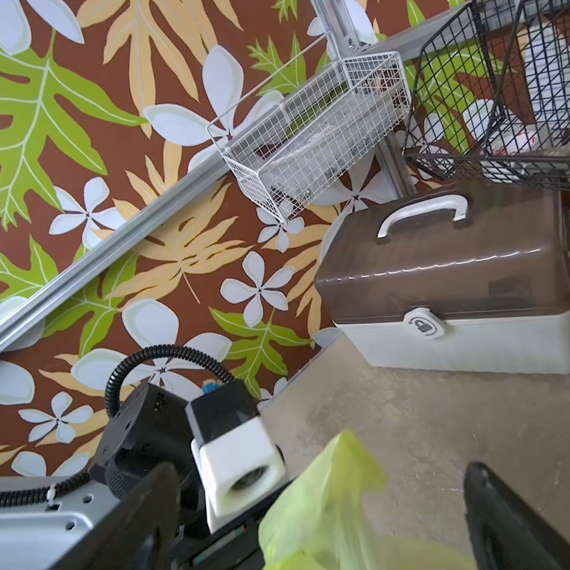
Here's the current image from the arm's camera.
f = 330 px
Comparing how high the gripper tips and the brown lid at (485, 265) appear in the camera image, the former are lower.
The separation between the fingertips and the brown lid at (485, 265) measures 32.8 centimeters.
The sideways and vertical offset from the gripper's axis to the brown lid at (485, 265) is 17.8 centimeters to the right and 4.5 centimeters down.
